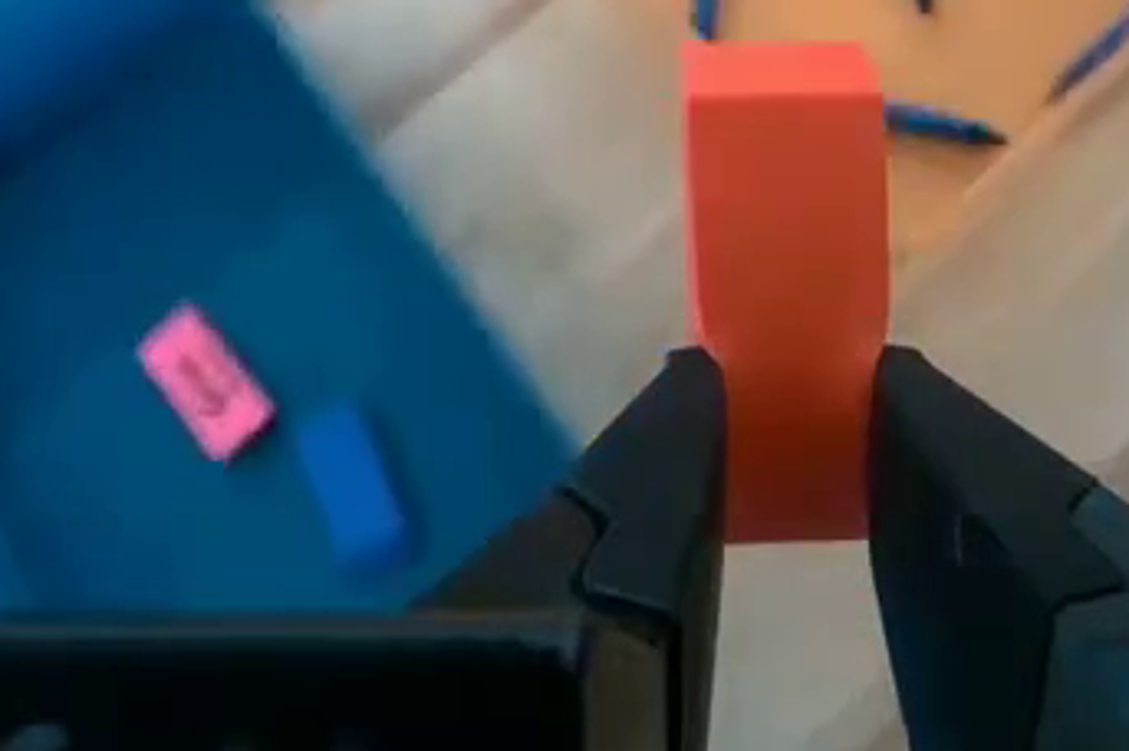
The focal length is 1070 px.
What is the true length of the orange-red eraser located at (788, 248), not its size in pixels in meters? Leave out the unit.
0.046
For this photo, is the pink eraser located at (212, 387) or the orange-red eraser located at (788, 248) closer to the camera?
orange-red eraser
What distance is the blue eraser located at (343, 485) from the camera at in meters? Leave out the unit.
0.316
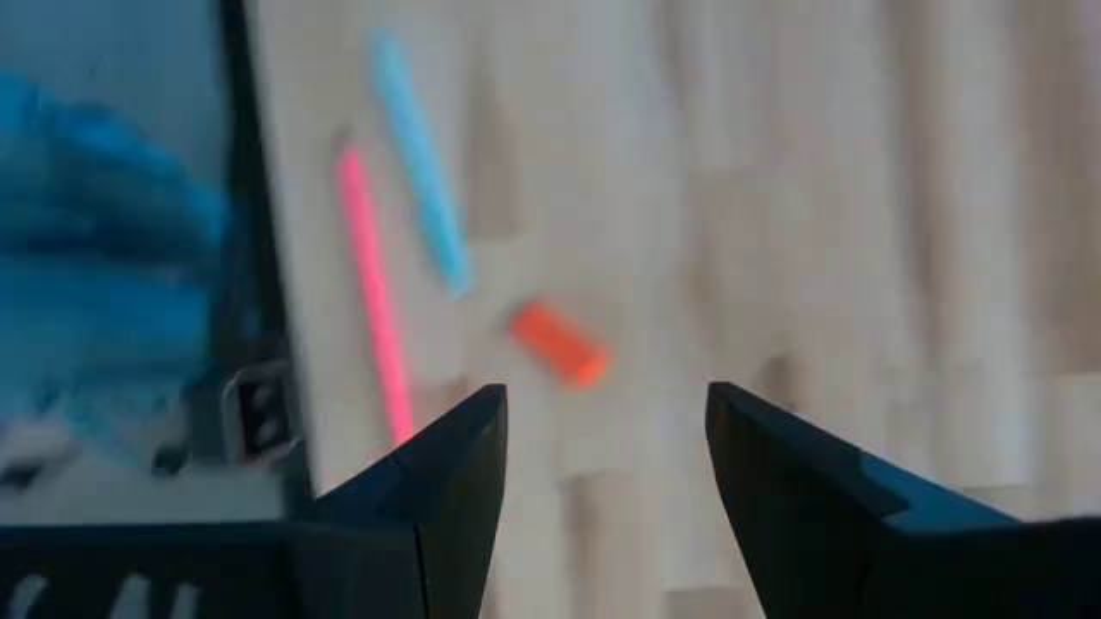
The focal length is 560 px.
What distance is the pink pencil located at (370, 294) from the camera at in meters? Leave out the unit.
0.295
